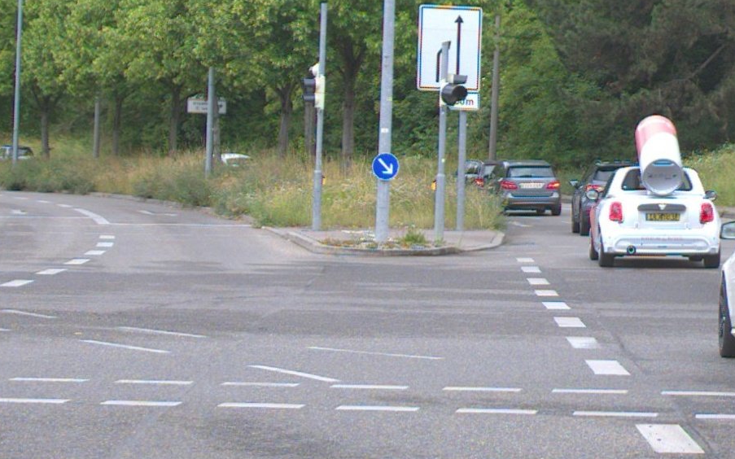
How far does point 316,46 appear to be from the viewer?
6155cm

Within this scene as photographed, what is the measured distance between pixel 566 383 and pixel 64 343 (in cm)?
515

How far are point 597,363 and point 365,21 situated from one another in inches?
1614

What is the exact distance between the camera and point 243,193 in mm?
62361

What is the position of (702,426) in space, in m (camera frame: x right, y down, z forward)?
(1.87, 1.09, 15.51)

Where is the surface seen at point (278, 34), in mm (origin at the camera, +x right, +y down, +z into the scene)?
(-1953, -4283, 61828)

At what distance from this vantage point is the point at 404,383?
725 inches

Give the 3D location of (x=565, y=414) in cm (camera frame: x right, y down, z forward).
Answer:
(116, 108, 1633)

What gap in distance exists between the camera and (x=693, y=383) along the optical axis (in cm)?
1860

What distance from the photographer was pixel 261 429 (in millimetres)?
15169

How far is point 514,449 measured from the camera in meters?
14.2

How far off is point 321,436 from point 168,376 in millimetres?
4172

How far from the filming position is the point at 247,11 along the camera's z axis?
61963mm

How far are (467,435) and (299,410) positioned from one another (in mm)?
1659

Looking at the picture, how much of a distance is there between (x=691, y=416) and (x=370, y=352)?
5784 mm

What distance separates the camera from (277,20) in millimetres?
60695

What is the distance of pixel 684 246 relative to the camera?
38047mm
